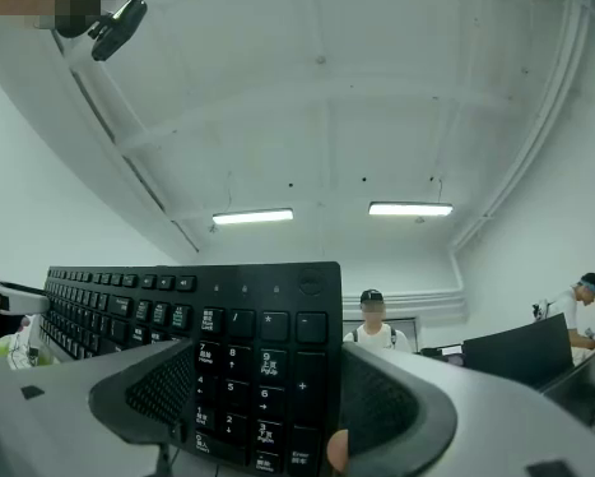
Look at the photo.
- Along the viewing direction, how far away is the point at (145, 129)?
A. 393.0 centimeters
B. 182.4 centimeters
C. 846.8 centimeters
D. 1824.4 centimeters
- B
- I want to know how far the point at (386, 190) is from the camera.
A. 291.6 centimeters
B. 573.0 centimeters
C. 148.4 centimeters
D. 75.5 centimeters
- A
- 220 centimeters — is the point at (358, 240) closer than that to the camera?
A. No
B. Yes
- A
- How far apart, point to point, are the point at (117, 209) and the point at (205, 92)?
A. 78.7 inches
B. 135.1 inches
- A
